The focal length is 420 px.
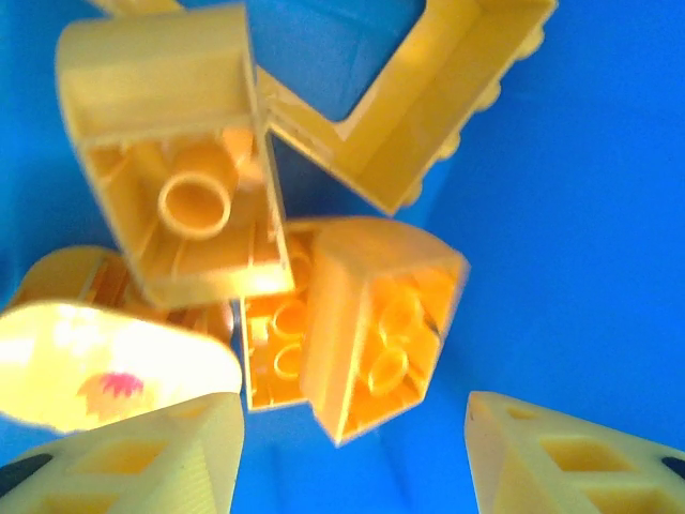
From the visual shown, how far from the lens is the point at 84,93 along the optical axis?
73 mm

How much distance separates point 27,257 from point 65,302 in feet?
0.119

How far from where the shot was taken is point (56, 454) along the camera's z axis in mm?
64

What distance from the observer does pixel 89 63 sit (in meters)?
0.073

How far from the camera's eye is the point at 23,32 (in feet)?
0.326

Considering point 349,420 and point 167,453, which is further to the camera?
point 349,420

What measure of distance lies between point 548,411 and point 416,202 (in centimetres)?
8.2

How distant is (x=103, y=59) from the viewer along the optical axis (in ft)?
0.239

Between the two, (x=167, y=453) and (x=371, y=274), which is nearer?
(x=167, y=453)

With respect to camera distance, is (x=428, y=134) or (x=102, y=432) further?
(x=428, y=134)

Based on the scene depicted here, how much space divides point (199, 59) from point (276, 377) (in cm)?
9.3

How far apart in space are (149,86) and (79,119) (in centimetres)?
1.4

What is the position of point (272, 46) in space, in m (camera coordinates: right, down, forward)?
(-0.020, -0.057, 0.113)

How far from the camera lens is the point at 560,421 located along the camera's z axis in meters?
0.073

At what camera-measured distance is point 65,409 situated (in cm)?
10.5

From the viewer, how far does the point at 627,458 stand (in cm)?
6.2

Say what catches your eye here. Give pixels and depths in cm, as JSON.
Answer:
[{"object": "orange legos", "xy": [369, 332], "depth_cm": 10.2}]

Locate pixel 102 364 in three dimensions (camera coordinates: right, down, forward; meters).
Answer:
(-0.061, 0.026, 0.103)
